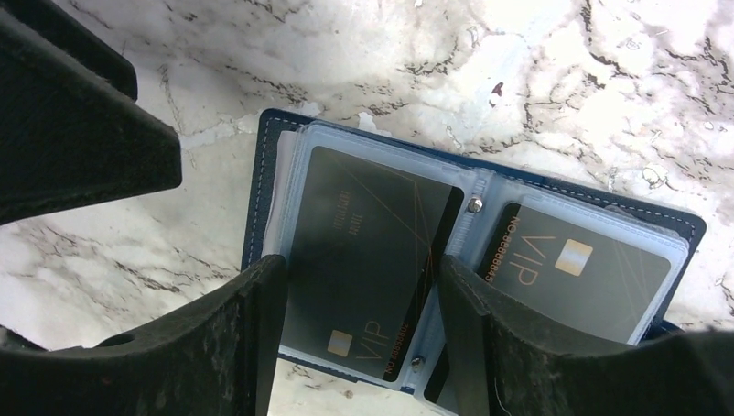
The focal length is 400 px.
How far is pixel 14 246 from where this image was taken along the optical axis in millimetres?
179

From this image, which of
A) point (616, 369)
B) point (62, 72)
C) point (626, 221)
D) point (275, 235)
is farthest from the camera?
point (275, 235)

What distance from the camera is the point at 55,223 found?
6.80 inches

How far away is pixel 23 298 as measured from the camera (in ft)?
0.61

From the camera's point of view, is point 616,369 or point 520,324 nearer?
point 616,369

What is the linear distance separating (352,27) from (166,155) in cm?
7.9

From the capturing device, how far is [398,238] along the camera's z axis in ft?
0.45

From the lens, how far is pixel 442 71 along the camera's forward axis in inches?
5.25

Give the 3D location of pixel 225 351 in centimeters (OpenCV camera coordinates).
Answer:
(-3.1, 3.1, 8.6)

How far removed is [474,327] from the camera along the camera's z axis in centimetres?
8.8

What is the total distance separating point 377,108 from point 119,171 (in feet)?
0.28

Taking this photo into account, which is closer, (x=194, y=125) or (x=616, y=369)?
(x=616, y=369)

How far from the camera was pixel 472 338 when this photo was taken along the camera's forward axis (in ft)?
0.30

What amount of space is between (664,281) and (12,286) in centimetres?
27.0

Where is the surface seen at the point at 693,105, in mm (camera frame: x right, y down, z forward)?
(106, -33, 125)

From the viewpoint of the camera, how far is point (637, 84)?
12.6 centimetres

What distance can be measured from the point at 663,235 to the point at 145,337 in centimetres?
14.6

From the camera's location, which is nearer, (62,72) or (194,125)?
(62,72)

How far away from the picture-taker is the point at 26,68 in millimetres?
65

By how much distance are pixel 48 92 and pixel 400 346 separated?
5.03 inches

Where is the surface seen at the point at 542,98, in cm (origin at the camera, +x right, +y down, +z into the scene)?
(5.9, -3.7, 13.1)

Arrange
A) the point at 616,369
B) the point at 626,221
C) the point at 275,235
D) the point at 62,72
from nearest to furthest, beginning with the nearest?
the point at 616,369 → the point at 62,72 → the point at 626,221 → the point at 275,235

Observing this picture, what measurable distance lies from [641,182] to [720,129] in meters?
0.03
